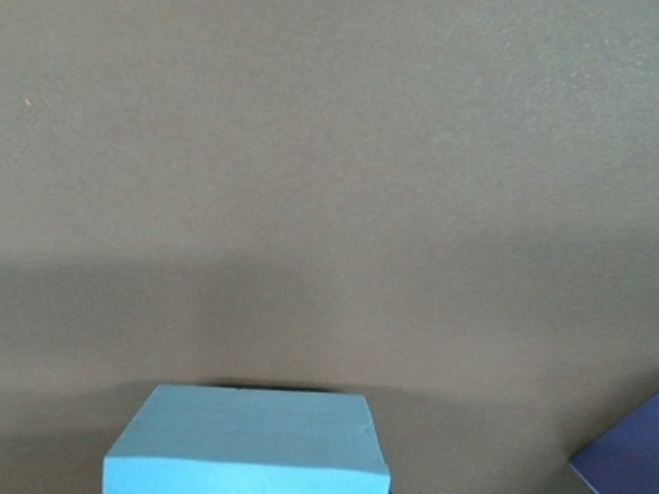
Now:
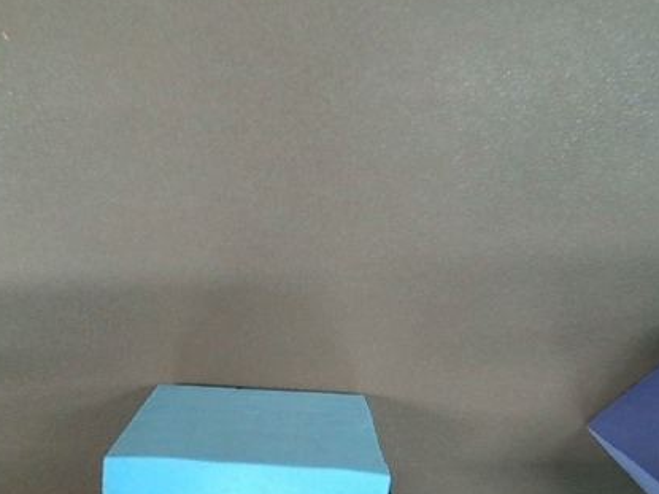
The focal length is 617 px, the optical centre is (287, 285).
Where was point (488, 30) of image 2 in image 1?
[482, 100]
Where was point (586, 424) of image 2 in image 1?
[569, 462]
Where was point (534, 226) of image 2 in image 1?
[522, 280]
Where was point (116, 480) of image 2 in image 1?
moved
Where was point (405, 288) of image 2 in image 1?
[403, 337]
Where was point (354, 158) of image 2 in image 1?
[356, 217]
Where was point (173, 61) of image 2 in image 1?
[186, 126]
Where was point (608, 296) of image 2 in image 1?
[591, 344]
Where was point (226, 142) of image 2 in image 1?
[235, 202]
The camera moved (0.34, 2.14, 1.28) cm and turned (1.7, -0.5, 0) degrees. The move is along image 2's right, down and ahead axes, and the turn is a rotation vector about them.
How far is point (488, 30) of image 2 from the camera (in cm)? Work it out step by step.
In image 1: (482, 100)
Lens distortion: small
Corrected for the turn = (482, 100) rotated by (-1.7, 0.5, 0) degrees = (486, 119)
Parallax in y = 119 − 30 = 89 px
Pixels from centre = 119 − 285 = -166 px
Depth = (focal length × move down − pixels from centre × move ahead) / parallax = (617 × 2.14 − (-166) × 1.28) / 89 = (1320.38 − (-212.48)) / 89 = 1532.86 / 89 = 17.2 cm
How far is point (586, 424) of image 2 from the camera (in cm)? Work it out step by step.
In image 1: (569, 462)
Lens distortion: small
Corrected for the turn = (569, 462) rotated by (-1.7, 0.5, 0) degrees = (578, 483)
Parallax in y = 483 − 424 = 59 px
Pixels from centre = 483 − 285 = 198 px
Depth = (focal length × move down − pixels from centre × move ahead) / parallax = (617 × 2.14 − 198 × 1.28) / 59 = (1320.38 − 253.44) / 59 = 1066.94 / 59 = 18.1 cm
